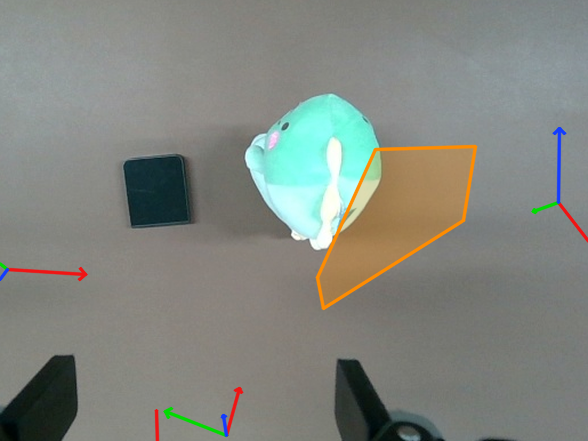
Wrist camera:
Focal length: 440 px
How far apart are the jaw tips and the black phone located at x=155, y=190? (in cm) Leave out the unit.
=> 39.2
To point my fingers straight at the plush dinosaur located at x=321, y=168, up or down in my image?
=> up
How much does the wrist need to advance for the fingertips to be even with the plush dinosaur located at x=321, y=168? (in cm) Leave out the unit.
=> 19.9
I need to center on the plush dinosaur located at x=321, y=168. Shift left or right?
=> right
